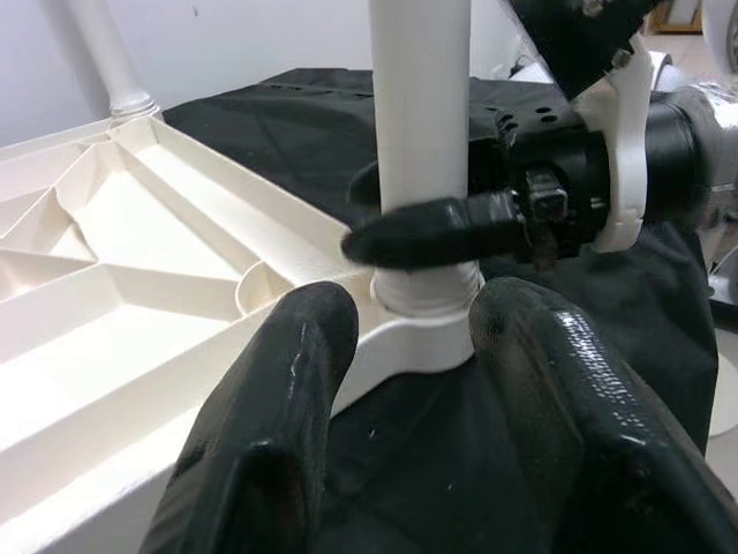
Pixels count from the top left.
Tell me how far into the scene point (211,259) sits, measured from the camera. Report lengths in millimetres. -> about 293 millimetres
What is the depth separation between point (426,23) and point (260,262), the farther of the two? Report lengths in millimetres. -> about 97 millimetres
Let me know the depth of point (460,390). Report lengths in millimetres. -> about 190 millimetres
